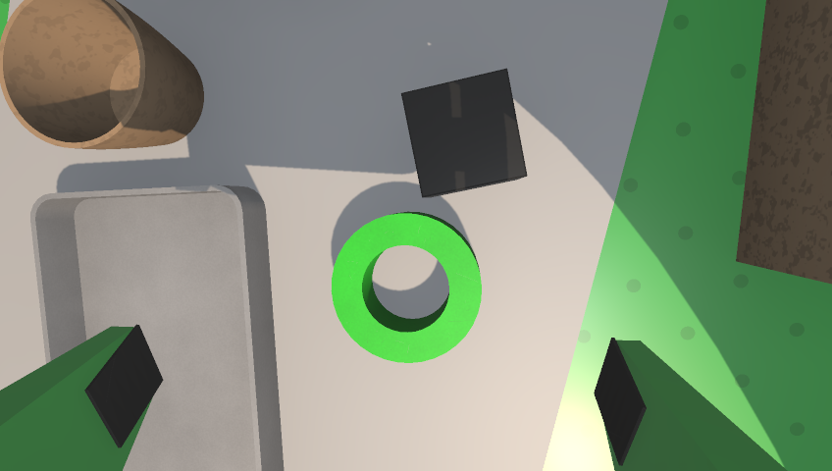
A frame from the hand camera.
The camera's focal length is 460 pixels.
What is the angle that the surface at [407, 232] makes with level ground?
0°

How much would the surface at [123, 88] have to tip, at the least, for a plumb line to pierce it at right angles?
0°

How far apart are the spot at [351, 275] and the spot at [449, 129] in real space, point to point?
6.3 centimeters

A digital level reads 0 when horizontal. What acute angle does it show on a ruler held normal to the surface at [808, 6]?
0°

